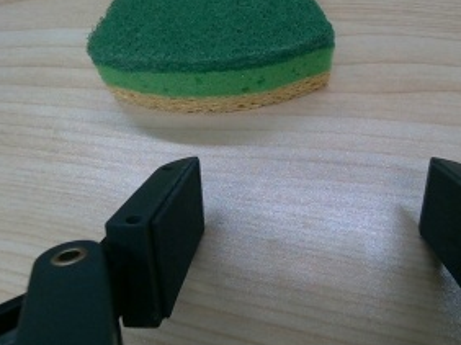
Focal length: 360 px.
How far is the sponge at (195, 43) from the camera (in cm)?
11.2
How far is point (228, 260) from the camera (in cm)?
10.4
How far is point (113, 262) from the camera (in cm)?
6.4
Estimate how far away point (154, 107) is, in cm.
12.7
